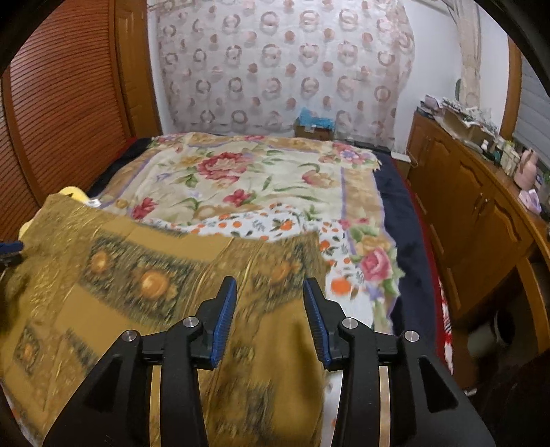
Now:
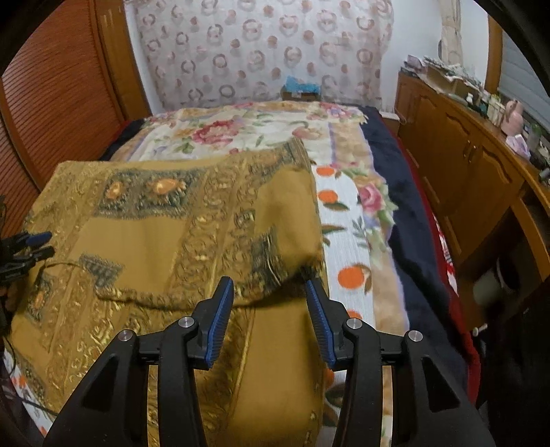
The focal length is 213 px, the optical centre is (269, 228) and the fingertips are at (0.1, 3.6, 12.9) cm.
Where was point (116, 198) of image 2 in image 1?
[102, 273]
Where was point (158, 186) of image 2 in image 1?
[144, 283]
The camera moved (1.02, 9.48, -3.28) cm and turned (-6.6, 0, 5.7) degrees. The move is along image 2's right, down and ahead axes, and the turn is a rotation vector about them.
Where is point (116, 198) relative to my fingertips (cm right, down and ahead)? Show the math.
In image 1: (102, 273)
Lens distortion: too large to triangulate
Depth by eye ≈ 23.6 cm
Right of the camera ≈ -21.1 cm
Down from the camera ≈ -4.1 cm
From the fingertips = (right, down, depth) - fingertips = (-21.1, -4.1, 23.6) - (0.1, 3.6, 12.9) = (-21.2, -7.7, 10.7) cm
Between the fingers? no
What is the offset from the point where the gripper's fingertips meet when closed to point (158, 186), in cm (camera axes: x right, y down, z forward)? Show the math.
In image 1: (144, 283)
Lens distortion: too large to triangulate
Depth by eye ≈ 22.8 cm
Right of the camera ≈ -13.4 cm
Down from the camera ≈ -5.1 cm
From the fingertips = (right, down, depth) - fingertips = (-13.4, -5.1, 22.8) - (0.1, 3.6, 12.9) = (-13.5, -8.7, 9.9) cm
Between the fingers? no
